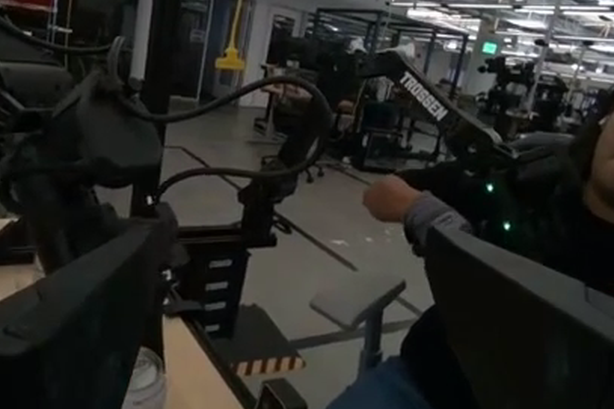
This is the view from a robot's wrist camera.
Check the distance from my fingertips to the can at (x=144, y=403). (in meters) Digits only.
0.301
